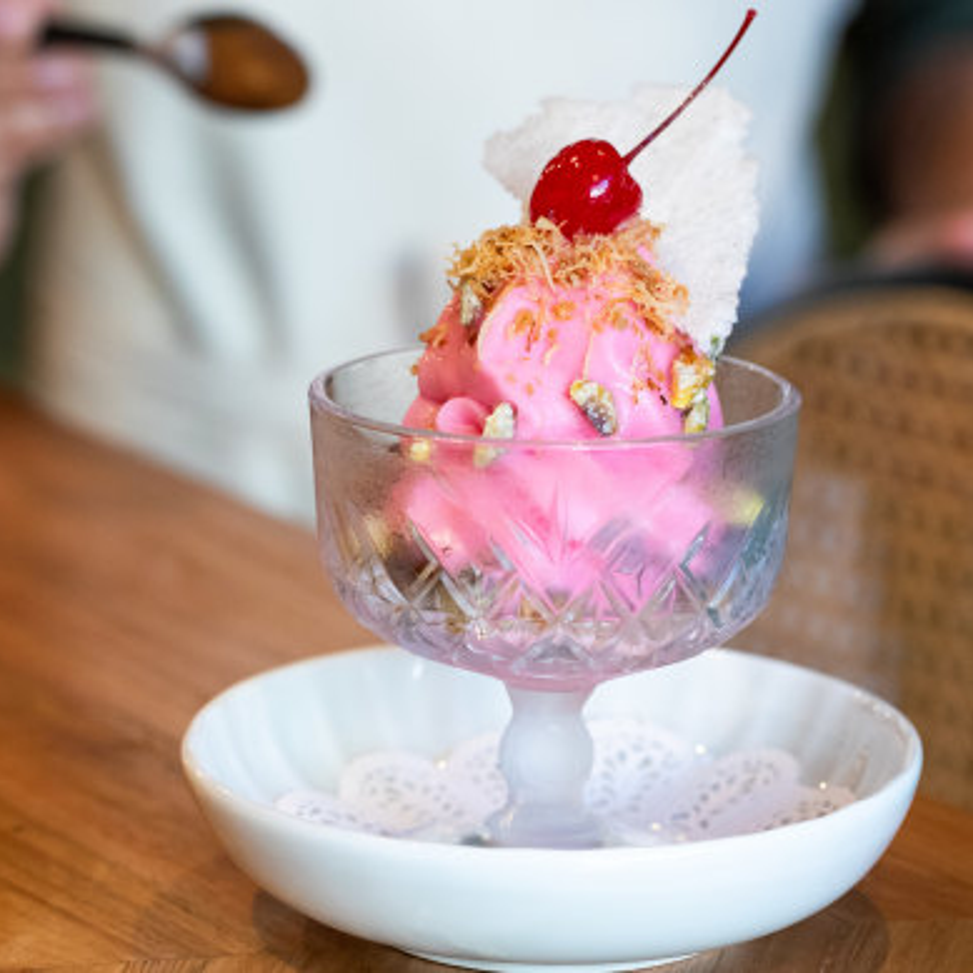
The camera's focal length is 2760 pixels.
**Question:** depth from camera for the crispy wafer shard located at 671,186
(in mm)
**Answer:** 537 mm

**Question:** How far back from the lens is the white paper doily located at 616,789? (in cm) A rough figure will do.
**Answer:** 58 cm

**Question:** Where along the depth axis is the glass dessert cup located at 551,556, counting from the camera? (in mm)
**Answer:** 511 mm

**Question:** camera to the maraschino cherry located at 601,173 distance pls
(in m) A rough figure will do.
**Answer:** 0.52 m

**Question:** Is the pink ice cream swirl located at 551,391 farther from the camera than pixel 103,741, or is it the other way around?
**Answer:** Pixel 103,741

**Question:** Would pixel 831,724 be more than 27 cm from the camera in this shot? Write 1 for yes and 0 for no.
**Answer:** 1

